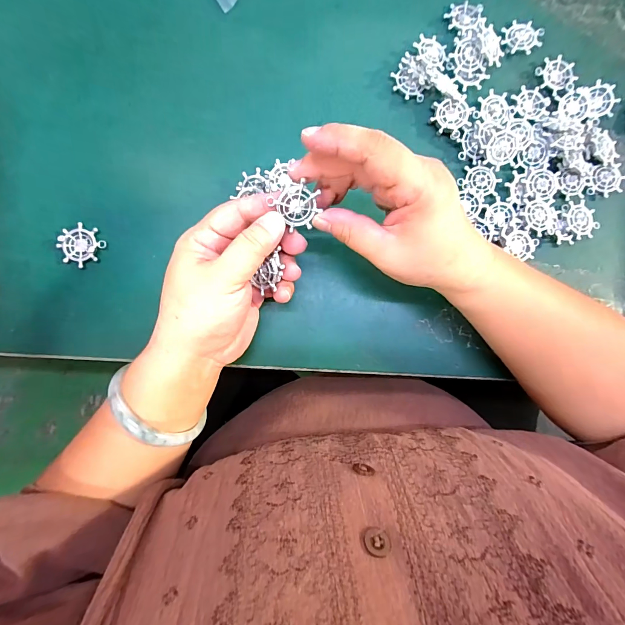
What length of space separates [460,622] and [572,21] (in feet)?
1.42

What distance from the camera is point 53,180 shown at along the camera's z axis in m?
0.27

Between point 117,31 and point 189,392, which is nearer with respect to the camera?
point 189,392

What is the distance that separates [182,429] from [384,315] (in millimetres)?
172

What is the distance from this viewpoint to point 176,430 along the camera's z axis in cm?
22.4

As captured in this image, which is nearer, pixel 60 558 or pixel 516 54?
pixel 60 558

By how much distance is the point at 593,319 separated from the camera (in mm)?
219

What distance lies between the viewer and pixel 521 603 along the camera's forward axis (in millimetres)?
142

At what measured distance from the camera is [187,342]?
0.20 m

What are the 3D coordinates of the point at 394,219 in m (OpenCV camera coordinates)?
(0.049, -0.055, 0.202)

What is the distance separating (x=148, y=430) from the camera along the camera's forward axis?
0.21 m

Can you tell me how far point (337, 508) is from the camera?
6.71 inches

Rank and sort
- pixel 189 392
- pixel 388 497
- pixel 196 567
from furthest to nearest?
pixel 189 392 → pixel 388 497 → pixel 196 567

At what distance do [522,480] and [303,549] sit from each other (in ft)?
0.41

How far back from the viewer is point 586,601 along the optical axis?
0.14 metres

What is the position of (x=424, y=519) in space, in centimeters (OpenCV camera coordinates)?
(5.6, 10.4, 17.0)

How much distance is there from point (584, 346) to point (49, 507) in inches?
13.34

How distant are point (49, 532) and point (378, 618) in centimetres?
18.4

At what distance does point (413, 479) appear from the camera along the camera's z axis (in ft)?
0.62

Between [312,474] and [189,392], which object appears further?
[189,392]

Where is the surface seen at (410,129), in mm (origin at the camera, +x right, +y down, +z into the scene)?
(82, -154, 284)

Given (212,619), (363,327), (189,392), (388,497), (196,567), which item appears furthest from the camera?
(363,327)
